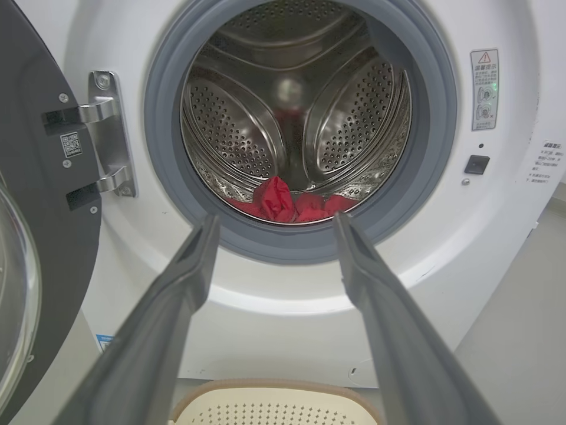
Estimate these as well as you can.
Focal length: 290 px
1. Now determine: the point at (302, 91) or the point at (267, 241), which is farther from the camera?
point at (302, 91)
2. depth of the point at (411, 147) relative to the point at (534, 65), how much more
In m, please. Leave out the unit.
0.104
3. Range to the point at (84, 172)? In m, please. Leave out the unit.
0.282
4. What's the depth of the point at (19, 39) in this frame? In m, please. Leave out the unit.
0.202
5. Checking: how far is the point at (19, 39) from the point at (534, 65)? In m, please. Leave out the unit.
0.441
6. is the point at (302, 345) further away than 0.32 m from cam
Yep
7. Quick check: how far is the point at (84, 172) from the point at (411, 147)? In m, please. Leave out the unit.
0.372
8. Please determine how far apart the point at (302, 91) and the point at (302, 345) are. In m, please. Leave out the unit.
0.530
